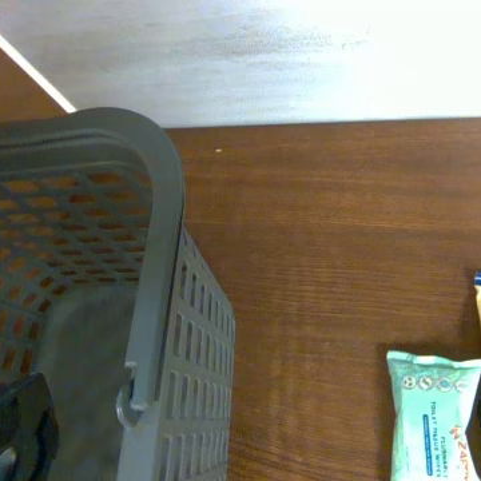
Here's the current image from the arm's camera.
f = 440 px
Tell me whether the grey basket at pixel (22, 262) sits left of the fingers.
yes
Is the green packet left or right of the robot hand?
right
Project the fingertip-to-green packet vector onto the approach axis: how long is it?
0.230 m along the approach axis.
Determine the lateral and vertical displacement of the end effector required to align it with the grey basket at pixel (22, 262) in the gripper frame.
The gripper should go 0.256 m left and 0.144 m down.
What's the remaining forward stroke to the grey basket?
0.320 m ahead.
